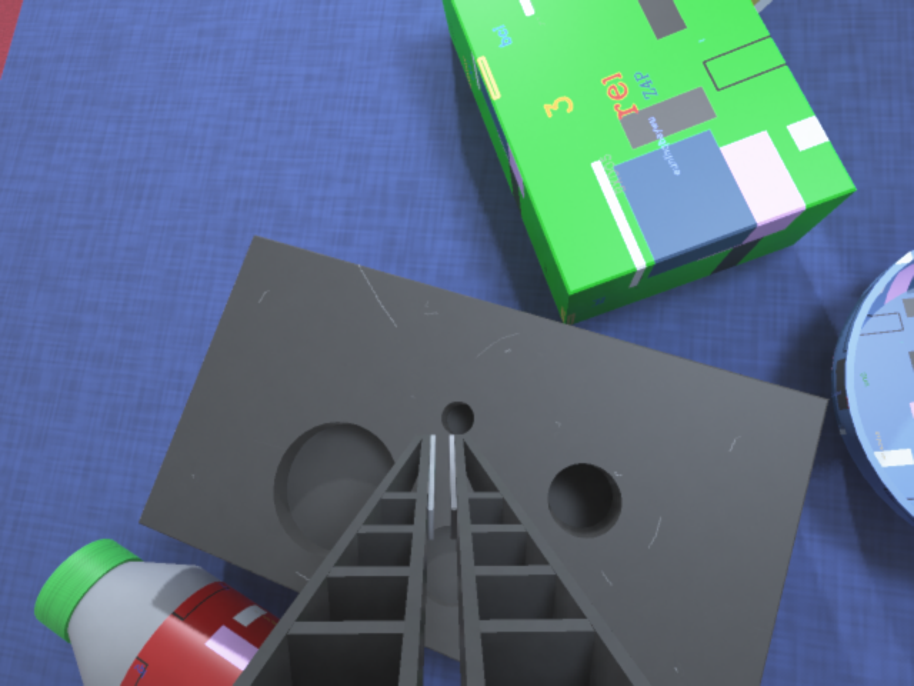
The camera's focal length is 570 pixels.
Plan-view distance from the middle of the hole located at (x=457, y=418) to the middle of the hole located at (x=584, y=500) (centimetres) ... 4 centimetres
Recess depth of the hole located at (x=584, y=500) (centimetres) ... 2 centimetres
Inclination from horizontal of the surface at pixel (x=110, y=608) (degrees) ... 36 deg
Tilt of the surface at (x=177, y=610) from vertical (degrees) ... 39 deg
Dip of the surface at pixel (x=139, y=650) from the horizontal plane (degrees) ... 17 deg
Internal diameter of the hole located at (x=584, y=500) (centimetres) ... 2 centimetres
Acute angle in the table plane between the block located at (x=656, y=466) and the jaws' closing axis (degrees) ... 19 deg
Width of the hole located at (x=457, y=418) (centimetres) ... 1 centimetre
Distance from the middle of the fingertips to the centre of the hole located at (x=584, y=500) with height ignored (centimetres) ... 3 centimetres
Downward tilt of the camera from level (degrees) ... 76 deg
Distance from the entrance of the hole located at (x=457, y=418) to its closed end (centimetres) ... 1 centimetre
